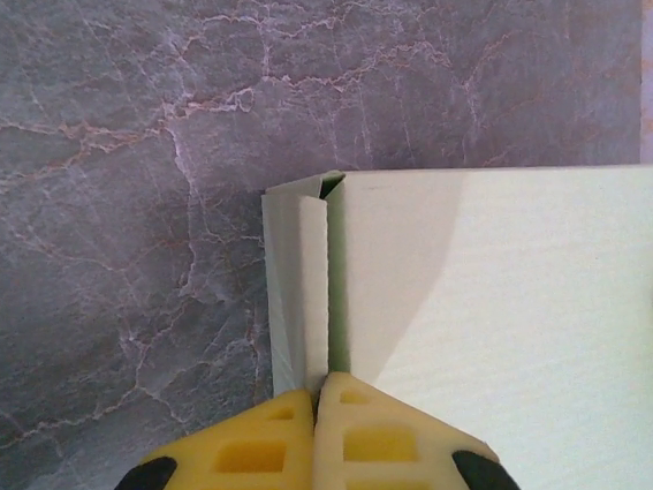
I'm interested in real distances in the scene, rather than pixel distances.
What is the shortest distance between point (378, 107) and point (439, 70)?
4.6 cm

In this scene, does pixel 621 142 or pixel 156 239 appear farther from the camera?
pixel 621 142

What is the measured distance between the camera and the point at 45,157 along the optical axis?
0.086m

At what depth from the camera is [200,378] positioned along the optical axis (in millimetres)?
113

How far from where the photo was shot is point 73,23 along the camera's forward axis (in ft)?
0.288

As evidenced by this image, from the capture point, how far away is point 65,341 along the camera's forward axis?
0.090 meters

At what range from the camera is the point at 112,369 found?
9.7cm

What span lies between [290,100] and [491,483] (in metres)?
0.106

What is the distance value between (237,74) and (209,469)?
0.093 metres

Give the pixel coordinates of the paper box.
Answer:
(499,289)

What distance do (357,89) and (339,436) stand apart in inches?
4.52

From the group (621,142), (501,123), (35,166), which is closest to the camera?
(35,166)

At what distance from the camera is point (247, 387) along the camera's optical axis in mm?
124

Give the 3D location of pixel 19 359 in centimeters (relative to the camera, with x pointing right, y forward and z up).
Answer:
(-5.9, 8.4, -2.2)

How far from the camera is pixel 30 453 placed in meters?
0.087

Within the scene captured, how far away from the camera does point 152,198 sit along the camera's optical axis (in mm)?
102

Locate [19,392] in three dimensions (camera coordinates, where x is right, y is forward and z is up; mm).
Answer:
(-59, 85, -28)

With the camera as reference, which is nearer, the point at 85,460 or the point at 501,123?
the point at 85,460
